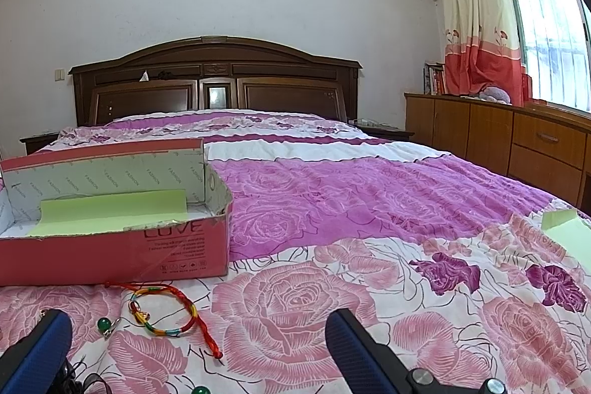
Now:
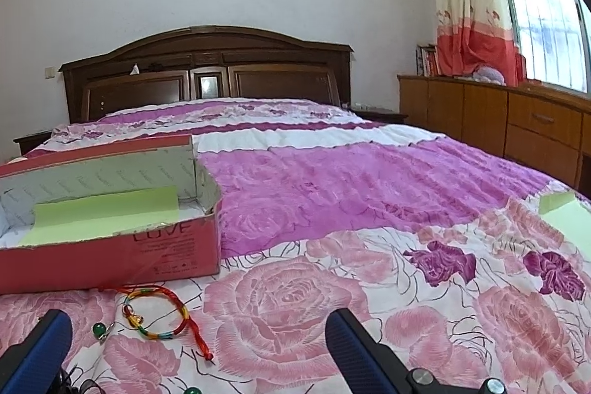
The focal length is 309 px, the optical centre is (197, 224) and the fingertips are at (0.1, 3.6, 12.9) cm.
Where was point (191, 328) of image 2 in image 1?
[199, 327]
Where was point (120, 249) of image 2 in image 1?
[128, 245]
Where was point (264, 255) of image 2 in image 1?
[272, 259]
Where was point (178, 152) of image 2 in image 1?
[189, 155]
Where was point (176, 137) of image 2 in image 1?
[186, 141]
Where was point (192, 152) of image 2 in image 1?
[203, 156]
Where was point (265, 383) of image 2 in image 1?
[274, 383]
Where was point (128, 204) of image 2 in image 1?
[136, 204]
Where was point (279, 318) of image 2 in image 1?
[287, 320]
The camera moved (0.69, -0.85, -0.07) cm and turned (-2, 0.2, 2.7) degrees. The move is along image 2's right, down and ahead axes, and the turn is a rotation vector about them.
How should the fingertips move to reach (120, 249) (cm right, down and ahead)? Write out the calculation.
In image 1: (128, 245)
Lens distortion: small
Without the rotation = (128, 245) rotated by (2, -0.2, -2.7) degrees = (128, 237)
Shift in y = 237 − 249 = -12 px
Pixels from centre = 237 − 224 = 13 px
Depth = (focal length × move down − pixels from centre × move ahead) ÷ shift = (309 × (-0.85) − 13 × (-0.07)) ÷ (-12) = (-262.65 − (-0.91)) ÷ (-12) = -261.74 ÷ (-12) = 21.8 cm
Right of the camera ≈ -5.6 cm
Down from the camera ≈ 1.8 cm
Offset = (right, down, depth) − fingertips = (-5.6, 1.8, 21.8) − (0.1, 3.6, 12.9) = (-5.7, -1.8, 8.9) cm
If I closed now, would that point be between the fingertips? no
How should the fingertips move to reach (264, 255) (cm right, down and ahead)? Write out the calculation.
In image 1: (272, 259)
Lens distortion: small
Without the rotation = (272, 259) rotated by (2, -0.2, -2.7) degrees = (272, 245)
Shift in y = 245 − 255 = -10 px
Pixels from centre = 245 − 224 = 21 px
Depth = (focal length × move down − pixels from centre × move ahead) ÷ shift = (309 × (-0.85) − 21 × (-0.07)) ÷ (-10) = (-262.65 − (-1.47)) ÷ (-10) = -261.18 ÷ (-10) = 26.1 cm
Right of the camera = (x − centre x) × depth ÷ focal length = (264 − 197) × 26.1 ÷ 309 = 5.7 cm
Down from the camera = (y − centre y) × depth ÷ focal length = (255 − 224) × 26.1 ÷ 309 = 2.6 cm
Offset = (right, down, depth) − fingertips = (5.7, 2.6, 26.1) − (0.1, 3.6, 12.9) = (5.6, -1.0, 13.2) cm
If I closed now, would that point be between the fingertips? no
